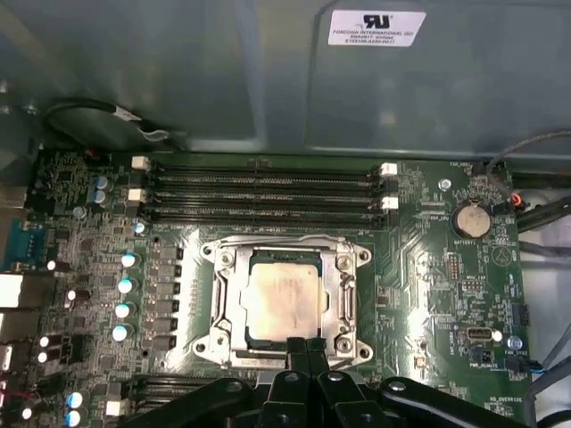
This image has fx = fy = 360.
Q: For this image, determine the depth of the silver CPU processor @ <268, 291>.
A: about 20.1 centimeters
